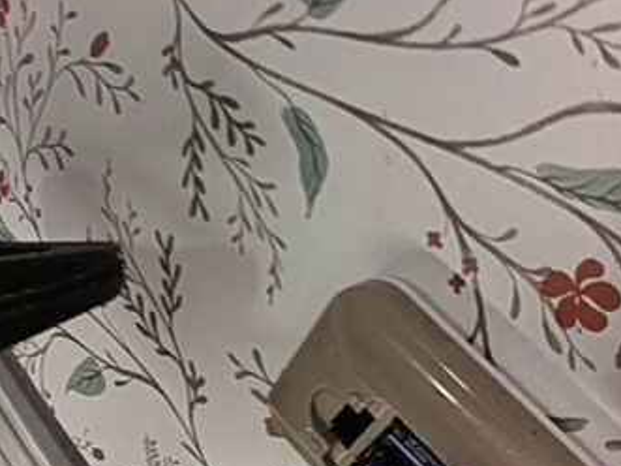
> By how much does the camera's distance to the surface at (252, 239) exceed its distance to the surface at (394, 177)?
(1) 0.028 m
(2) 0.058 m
(1)
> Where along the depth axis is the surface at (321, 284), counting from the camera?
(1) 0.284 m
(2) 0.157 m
(2)
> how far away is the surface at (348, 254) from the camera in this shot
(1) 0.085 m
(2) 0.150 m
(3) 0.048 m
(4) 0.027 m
(2)
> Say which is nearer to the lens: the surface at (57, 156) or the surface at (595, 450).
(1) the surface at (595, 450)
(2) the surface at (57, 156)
(1)
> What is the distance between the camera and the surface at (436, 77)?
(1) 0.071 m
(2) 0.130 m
(2)
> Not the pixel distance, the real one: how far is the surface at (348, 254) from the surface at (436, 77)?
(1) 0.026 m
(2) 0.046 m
(2)
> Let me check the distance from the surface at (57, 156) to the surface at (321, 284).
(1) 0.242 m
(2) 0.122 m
(2)
